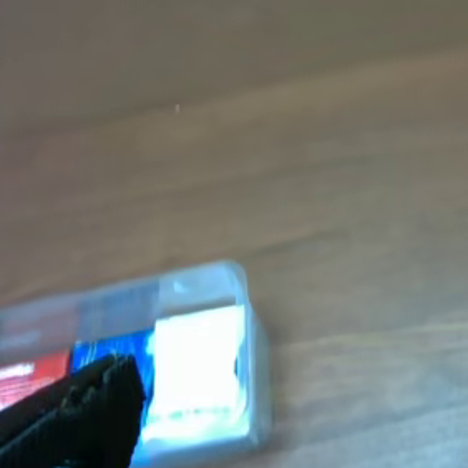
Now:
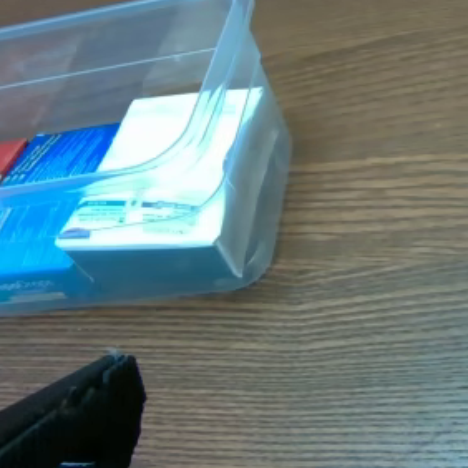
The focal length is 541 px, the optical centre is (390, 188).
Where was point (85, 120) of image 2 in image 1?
[113, 329]
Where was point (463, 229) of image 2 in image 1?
[384, 390]
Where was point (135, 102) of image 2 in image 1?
[157, 323]
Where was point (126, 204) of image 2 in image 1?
[183, 414]
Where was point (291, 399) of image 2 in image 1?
out of view
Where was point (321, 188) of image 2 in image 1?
[291, 366]
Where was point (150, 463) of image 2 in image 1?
out of view
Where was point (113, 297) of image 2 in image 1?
[173, 464]
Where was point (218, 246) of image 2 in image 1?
[248, 435]
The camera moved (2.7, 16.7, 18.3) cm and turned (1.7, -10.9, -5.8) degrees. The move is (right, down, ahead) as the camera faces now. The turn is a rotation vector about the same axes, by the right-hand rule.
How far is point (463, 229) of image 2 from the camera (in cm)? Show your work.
Same point in image 1: (384, 390)
Lens distortion: small
Without the rotation = (384, 390) rotated by (-1.7, 10.9, 5.8) degrees = (466, 415)
Parallax in y = 415 - 229 = 186 px
Pixels from centre = 415 - 188 = 227 px
Depth = (focal length * move down - pixels from centre * move ahead) / parallax = (541 * 16.7 - 227 * 18.3) / 186 = (9034.7 - 4154.1) / 186 = 4880.6 / 186 = 26.2 cm
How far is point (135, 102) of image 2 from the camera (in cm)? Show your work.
Same point in image 1: (157, 323)
Lens distortion: small
Without the rotation = (157, 323) rotated by (-1.7, 10.9, 5.8) degrees = (258, 313)
Parallax in y = 313 - 102 = 211 px
Pixels from centre = 313 - 188 = 125 px
Depth = (focal length * move down - pixels from centre * move ahead) / parallax = (541 * 16.7 - 125 * 18.3) / 211 = (9034.7 - 2287.5) / 211 = 6747.2 / 211 = 32.0 cm
